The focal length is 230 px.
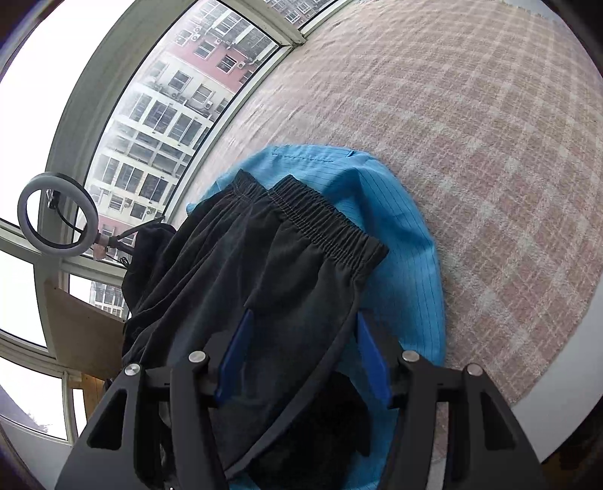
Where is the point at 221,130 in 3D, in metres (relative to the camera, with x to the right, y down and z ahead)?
(-0.216, -0.330, 0.546)

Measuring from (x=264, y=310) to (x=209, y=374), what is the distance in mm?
87

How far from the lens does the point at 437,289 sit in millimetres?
138

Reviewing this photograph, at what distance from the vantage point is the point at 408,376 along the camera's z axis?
2.63 inches

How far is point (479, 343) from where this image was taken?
0.390ft

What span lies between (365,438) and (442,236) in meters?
0.16

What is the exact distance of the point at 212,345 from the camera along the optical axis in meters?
0.09

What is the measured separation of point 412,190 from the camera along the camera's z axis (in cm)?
18.4

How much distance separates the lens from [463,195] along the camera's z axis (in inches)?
5.97

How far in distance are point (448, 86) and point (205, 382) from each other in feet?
1.05

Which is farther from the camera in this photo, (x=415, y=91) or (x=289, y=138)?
(x=289, y=138)

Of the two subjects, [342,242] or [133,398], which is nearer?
[133,398]

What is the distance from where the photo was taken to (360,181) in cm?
18.4

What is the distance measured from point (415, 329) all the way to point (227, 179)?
337 mm

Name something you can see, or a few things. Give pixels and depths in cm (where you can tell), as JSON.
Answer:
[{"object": "elastic waistband", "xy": [323, 220], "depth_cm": 16.9}, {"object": "wooden board", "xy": [83, 324]}, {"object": "blue garment", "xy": [407, 241], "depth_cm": 16.0}, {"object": "stand", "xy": [56, 215]}]

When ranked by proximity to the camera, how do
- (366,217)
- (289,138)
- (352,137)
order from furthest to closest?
(289,138), (352,137), (366,217)

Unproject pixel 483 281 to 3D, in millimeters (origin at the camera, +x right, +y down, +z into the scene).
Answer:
(129, 21, 129)

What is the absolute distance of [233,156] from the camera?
0.45 metres
